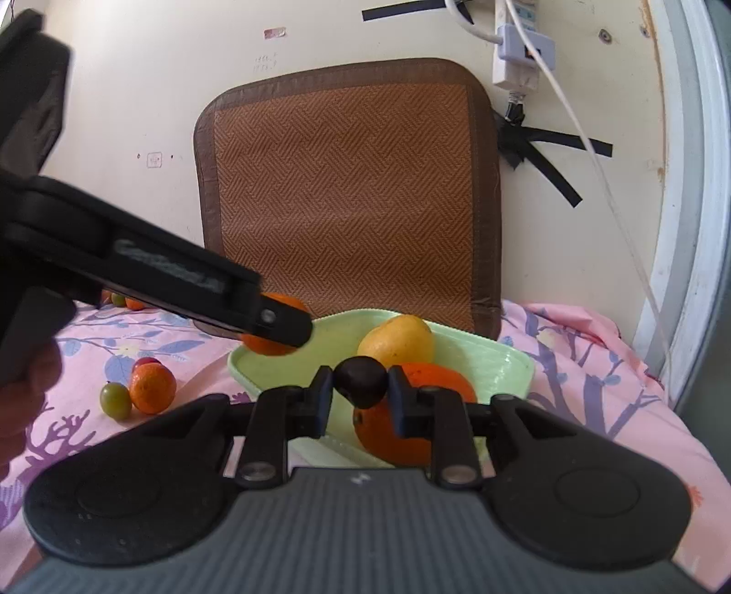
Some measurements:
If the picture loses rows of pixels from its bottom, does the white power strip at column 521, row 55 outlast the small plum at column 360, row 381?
yes
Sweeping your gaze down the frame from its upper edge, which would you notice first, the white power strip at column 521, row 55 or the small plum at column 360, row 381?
the white power strip
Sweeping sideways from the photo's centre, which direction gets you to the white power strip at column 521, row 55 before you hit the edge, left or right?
right
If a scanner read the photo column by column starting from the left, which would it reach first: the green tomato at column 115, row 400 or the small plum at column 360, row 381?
the green tomato
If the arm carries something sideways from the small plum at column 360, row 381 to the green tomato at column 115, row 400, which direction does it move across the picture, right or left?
left
